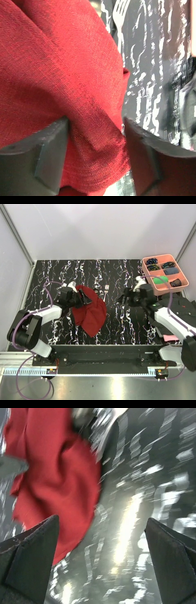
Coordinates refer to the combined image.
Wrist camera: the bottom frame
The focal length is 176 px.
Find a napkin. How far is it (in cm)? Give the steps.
Location: (51, 487)
Endpoints: (14, 479), (99, 469)
Span in the image = sqrt((99 - 14)**2 + (479 - 469)**2) = 86 px
Real span ~ 15.3 cm
Distance = focal length * real span / span in the image = 176 * 15.3 / 86 = 31.3 cm
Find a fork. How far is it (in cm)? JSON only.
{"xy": [115, 409], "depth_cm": 28.9}
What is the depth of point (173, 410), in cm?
24.2
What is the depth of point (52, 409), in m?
0.294
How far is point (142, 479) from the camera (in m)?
0.264
